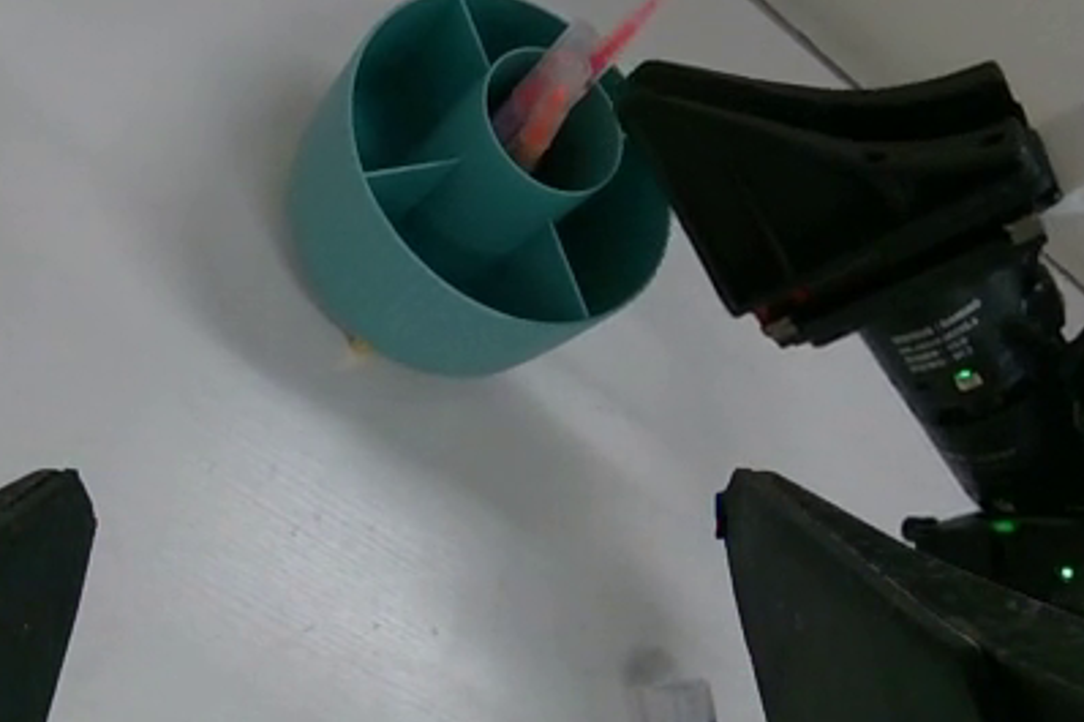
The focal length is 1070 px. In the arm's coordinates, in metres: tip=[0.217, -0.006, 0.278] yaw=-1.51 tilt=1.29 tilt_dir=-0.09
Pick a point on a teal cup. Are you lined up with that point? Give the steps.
Teal cup: at (458, 260)
Going straight down, the gripper lands at: (94, 671)
Error right in the image ≈ 0.123 m
Error up in the image ≈ 0.168 m
Image right, in the arm's axes = (cos(yaw), sin(yaw)) = (cos(-1.51), sin(-1.51)) = (0.061, -0.998)
Image up, in the arm's axes = (-sin(yaw), cos(yaw)) = (0.998, 0.061)
Move = error right × image right + error up × image up = 0.123 × (0.061, -0.998) + 0.168 × (0.998, 0.061) = (0.175, -0.113) m
Goal = tip + move = (0.217, -0.006) + (0.175, -0.113) = (0.392, -0.119) m
Length of the move = √(0.175² + (-0.113)²) = 0.208 m
Lined up (within 0.02 m)? 0.208 ≥ 0.02, so no
